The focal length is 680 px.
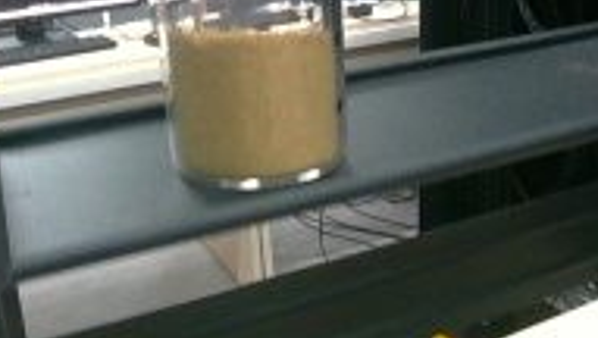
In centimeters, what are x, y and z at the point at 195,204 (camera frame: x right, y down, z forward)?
(-3.0, 1.0, 19.5)

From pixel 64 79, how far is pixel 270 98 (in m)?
1.297

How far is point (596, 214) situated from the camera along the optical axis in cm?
37.2

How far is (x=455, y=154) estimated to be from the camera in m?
0.213

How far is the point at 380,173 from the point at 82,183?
9.5 centimetres

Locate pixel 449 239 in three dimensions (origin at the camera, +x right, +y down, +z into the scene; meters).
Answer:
(0.073, 0.033, 0.342)

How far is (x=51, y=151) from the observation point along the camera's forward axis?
0.833 ft

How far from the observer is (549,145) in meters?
0.223

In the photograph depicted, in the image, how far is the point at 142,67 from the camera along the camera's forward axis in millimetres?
1449

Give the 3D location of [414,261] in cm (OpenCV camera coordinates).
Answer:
(5.3, 4.2, 32.6)

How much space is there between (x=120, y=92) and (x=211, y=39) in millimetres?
1266

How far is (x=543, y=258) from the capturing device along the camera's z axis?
361mm

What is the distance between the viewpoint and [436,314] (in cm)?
33.3

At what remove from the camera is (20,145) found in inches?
10.50

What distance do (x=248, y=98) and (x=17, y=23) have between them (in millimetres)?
1865

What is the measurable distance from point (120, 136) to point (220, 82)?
0.282ft

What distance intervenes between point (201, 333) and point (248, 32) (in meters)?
0.140

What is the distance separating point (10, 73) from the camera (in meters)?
1.485
